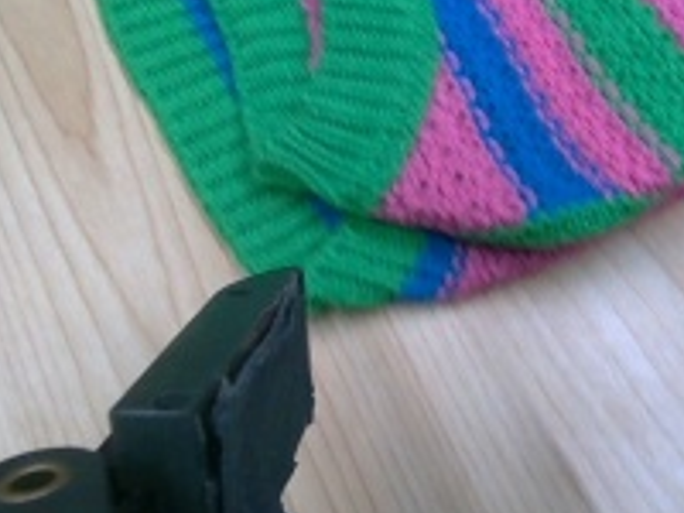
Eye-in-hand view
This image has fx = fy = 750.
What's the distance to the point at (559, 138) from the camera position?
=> About 0.149 meters
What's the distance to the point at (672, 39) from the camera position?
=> About 0.154 meters
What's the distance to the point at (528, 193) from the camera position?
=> About 0.144 meters
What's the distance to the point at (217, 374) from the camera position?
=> About 0.073 meters
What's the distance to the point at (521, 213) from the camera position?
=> About 0.143 meters
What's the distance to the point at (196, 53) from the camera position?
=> About 0.166 meters
